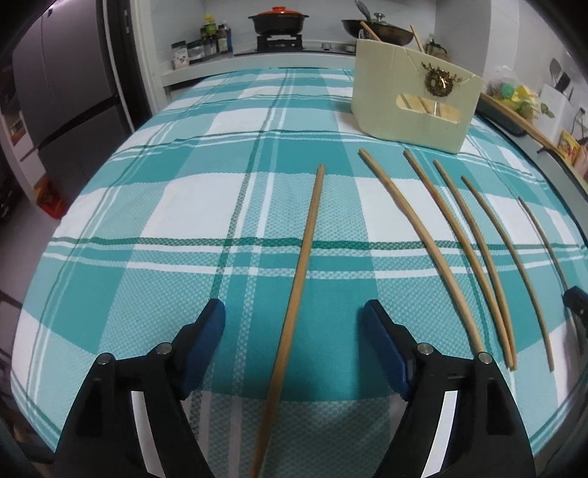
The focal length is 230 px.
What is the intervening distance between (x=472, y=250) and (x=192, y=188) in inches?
9.51

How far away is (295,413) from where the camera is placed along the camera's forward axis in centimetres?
8.5

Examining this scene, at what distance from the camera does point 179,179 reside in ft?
0.648

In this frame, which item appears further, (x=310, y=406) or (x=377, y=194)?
(x=377, y=194)

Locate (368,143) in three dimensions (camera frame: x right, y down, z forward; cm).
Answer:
(8.7, -11.5, 23.3)

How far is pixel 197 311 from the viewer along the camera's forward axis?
11.8 centimetres

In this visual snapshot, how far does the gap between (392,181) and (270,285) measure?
14.6 cm

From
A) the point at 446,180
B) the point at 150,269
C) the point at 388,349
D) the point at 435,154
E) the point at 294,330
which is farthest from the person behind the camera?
the point at 435,154

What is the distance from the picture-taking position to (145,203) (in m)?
0.179

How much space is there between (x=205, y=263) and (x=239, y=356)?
2.51 inches

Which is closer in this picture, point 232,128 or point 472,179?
point 472,179

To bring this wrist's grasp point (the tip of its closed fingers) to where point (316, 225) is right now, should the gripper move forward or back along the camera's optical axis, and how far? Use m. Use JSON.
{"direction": "forward", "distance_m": 0.027}

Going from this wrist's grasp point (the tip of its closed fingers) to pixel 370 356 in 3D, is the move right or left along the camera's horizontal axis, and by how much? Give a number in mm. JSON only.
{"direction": "right", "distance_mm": 40}

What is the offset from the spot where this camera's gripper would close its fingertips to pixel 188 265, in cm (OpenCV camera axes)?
(-6.8, -2.0, 0.7)

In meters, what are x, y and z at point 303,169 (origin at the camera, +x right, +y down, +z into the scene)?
(0.010, -0.067, 0.199)

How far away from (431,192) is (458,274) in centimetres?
8.7

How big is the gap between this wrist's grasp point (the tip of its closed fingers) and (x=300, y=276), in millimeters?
16

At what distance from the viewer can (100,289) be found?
0.404ft

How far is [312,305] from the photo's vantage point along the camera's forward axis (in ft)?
0.398

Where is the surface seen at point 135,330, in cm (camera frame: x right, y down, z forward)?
(-9.7, 5.4, 10.8)

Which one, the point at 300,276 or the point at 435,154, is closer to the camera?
the point at 300,276

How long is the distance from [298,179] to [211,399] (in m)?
0.172

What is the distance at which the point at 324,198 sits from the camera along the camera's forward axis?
175mm

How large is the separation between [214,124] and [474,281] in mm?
348

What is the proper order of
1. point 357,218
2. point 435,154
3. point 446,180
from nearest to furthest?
point 357,218 < point 446,180 < point 435,154

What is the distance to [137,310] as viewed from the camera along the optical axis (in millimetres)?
116

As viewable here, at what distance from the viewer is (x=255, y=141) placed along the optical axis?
0.779 feet
